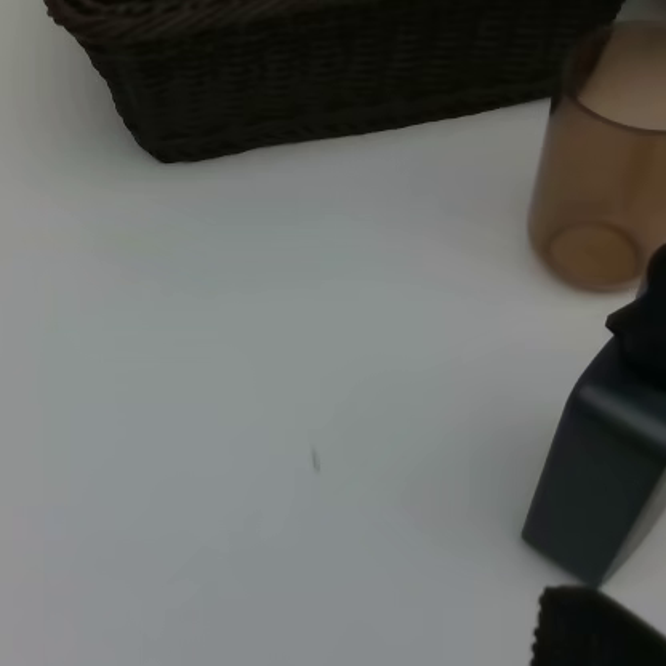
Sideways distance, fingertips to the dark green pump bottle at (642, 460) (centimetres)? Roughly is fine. right: 12 cm
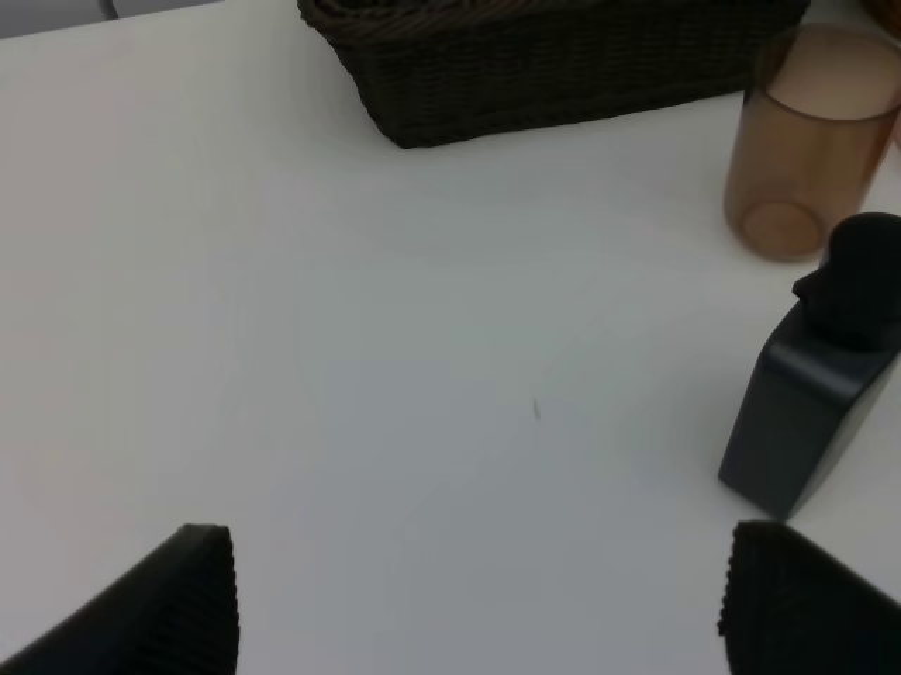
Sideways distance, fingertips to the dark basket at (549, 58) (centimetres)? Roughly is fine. right: 5 cm
